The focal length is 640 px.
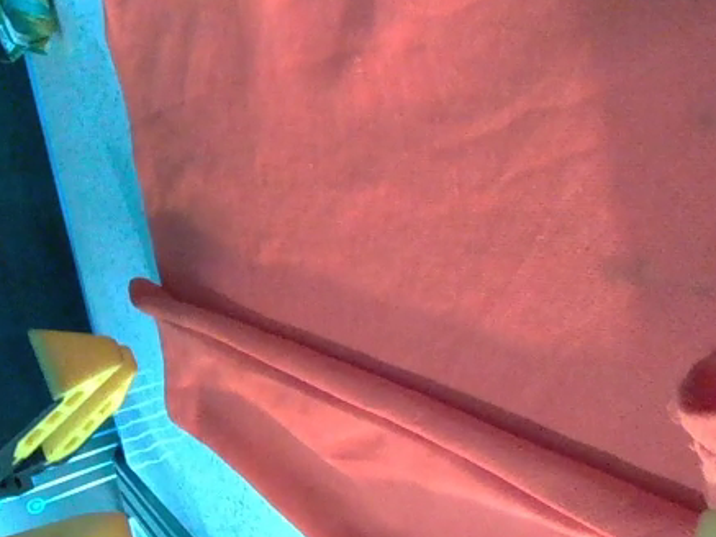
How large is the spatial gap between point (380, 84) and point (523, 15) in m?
0.058

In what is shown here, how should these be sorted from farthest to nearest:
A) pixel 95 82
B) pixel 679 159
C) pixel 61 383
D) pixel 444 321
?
pixel 95 82 → pixel 61 383 → pixel 444 321 → pixel 679 159

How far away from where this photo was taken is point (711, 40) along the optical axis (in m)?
0.117

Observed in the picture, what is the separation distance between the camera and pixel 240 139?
0.948 feet

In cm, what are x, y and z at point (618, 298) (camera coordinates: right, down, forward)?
(6.1, 0.7, 14.5)

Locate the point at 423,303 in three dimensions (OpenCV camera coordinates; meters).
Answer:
(0.021, 0.011, 0.205)

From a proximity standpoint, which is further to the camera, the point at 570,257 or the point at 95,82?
the point at 95,82

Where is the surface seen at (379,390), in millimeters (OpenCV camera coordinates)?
(8, 45, 233)

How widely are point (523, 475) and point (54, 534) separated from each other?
0.129 metres

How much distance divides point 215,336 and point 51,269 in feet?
1.367

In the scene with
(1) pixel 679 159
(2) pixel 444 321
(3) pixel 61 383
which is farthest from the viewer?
(3) pixel 61 383

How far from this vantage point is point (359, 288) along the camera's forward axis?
0.235 metres

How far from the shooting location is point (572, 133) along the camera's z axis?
147mm

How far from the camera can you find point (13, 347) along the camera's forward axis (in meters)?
0.285

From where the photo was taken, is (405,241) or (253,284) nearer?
(405,241)

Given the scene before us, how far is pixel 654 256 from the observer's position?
5.32 inches

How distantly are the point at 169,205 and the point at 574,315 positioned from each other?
0.282 meters

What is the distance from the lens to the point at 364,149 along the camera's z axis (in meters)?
0.214

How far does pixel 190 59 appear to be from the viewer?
31.2cm

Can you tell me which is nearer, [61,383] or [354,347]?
[354,347]

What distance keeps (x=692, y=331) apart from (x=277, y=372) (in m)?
0.206

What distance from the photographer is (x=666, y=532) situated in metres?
0.141

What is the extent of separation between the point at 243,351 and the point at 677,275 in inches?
9.25
